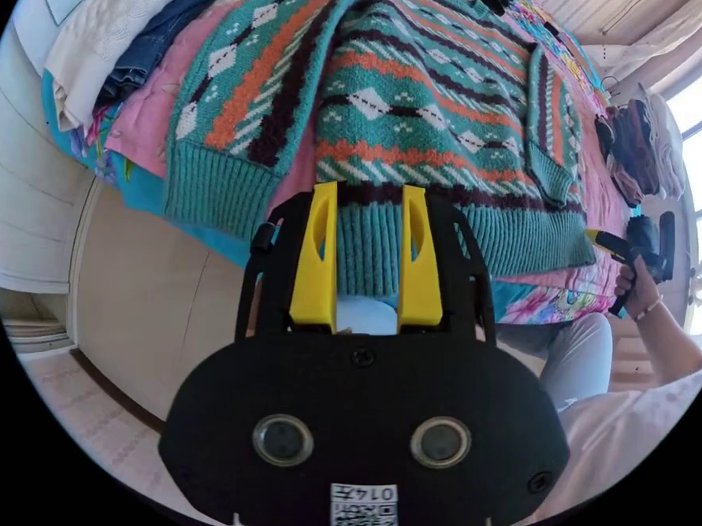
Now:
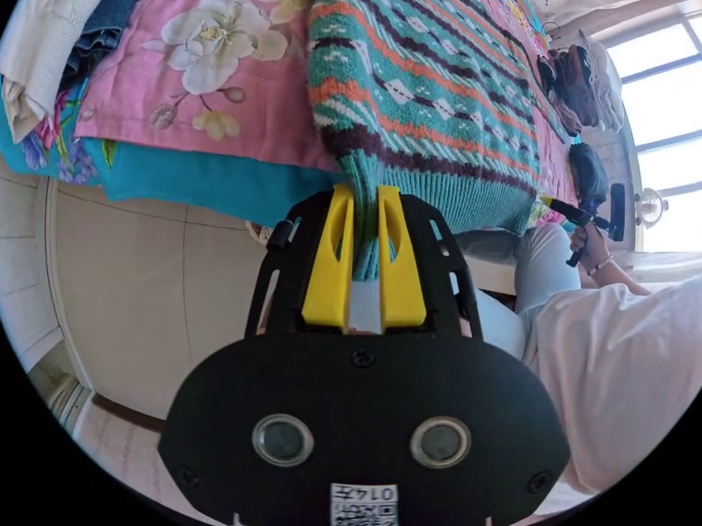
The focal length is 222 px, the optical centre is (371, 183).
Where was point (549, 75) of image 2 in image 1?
[608, 136]
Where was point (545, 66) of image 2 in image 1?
[604, 127]
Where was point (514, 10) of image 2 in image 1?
[570, 65]
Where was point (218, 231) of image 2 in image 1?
hidden
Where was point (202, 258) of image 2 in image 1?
[219, 281]
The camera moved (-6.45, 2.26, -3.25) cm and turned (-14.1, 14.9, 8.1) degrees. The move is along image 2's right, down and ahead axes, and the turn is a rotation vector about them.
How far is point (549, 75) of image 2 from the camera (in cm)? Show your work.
In image 1: (608, 136)
Lens distortion: too large to triangulate
Depth by eye ≈ 58.9 cm
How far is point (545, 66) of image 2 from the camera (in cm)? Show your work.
In image 1: (604, 127)
Lens distortion: too large to triangulate
Depth by eye ≈ 59.6 cm
